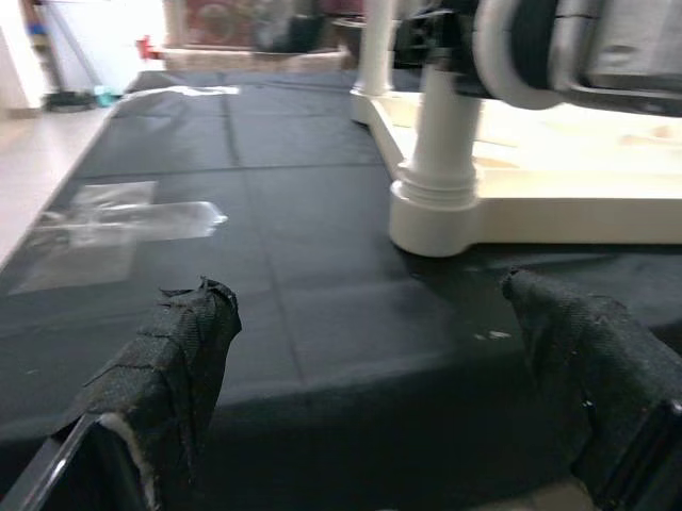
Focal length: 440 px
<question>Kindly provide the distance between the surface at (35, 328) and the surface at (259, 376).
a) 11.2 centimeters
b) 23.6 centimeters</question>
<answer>a</answer>
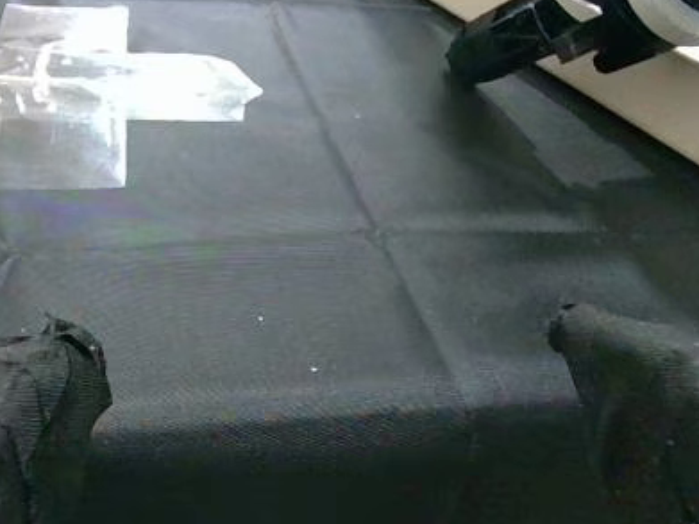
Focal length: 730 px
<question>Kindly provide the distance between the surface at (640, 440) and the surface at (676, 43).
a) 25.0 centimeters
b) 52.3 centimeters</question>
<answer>a</answer>
